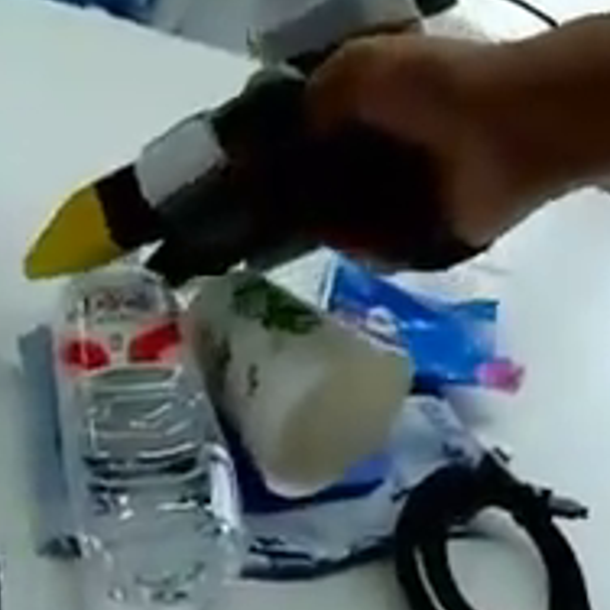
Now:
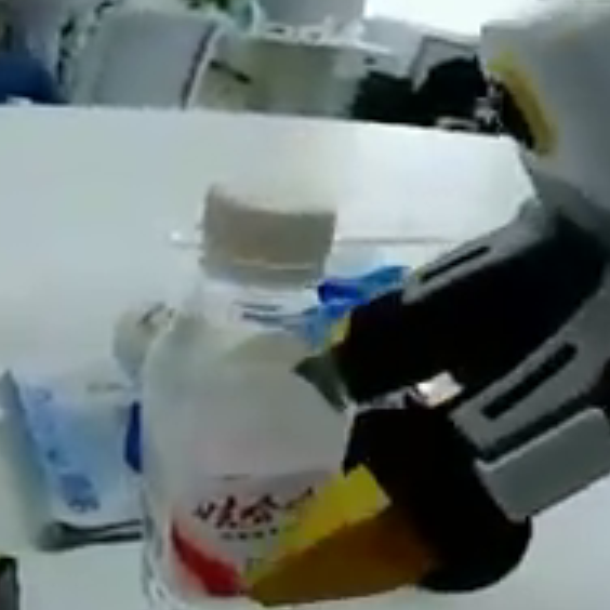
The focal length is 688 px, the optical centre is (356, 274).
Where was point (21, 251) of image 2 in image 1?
[74, 168]
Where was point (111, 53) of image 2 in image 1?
out of view
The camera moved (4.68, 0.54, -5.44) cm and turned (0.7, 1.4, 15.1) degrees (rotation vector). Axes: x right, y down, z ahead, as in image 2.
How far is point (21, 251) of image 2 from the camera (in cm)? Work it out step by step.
Same point in image 1: (74, 168)
Lens distortion: too large to triangulate
Depth: about 51.2 cm
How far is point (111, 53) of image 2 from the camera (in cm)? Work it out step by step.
Same point in image 1: out of view, so can't triangulate
Depth: about 174.8 cm
